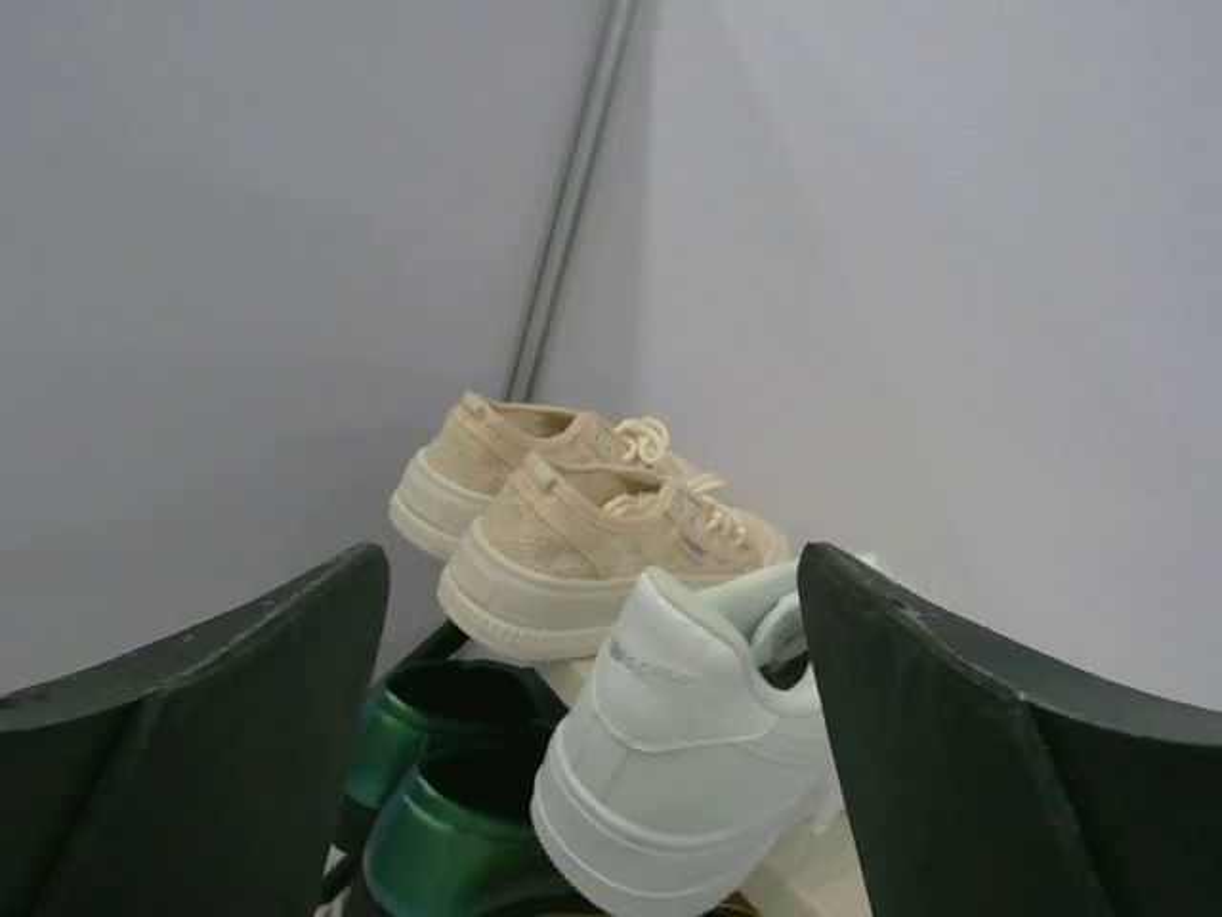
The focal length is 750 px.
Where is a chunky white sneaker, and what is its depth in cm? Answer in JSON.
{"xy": [688, 765], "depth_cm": 23.0}
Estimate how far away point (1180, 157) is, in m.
0.393
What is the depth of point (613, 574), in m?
0.367
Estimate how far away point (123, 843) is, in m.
0.068
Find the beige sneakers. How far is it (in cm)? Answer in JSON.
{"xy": [573, 526], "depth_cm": 35.0}
